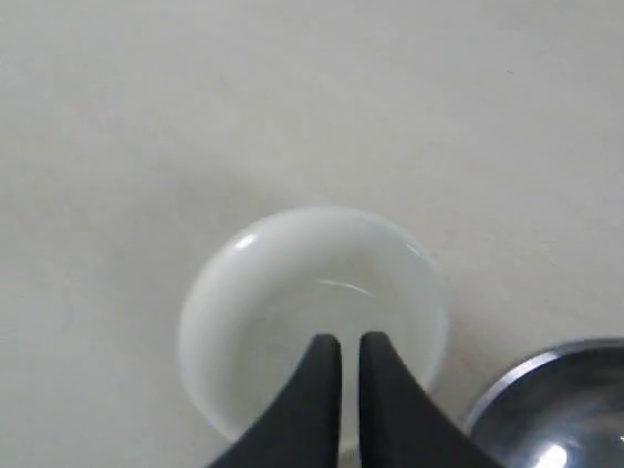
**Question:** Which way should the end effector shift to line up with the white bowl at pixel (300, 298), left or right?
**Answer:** My answer: left.

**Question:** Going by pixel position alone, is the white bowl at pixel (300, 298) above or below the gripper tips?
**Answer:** In the picture, the white bowl at pixel (300, 298) is above the gripper tips.

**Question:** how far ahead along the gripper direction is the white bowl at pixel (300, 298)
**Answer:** About 0.178 m.

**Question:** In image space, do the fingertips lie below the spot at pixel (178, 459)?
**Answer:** No.

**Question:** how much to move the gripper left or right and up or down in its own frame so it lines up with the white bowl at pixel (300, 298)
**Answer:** It's 0.027 m left and 0.076 m down.

